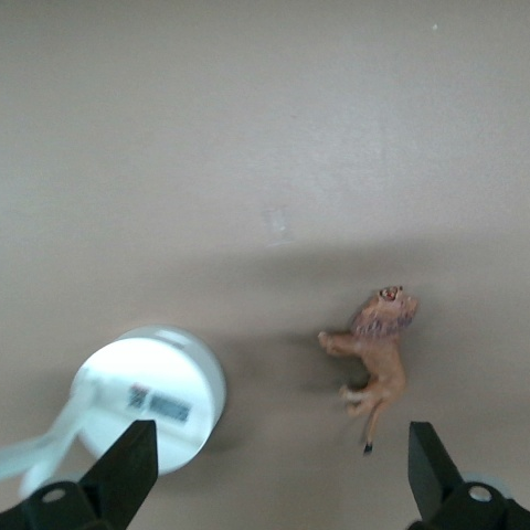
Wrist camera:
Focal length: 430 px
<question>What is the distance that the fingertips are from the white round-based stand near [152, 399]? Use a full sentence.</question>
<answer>Measured from the fingertips, the white round-based stand near [152, 399] is 226 millimeters away.</answer>
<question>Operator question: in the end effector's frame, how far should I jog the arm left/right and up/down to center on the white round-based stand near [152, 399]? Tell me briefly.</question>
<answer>It's 120 millimeters to the left and 60 millimeters down.</answer>
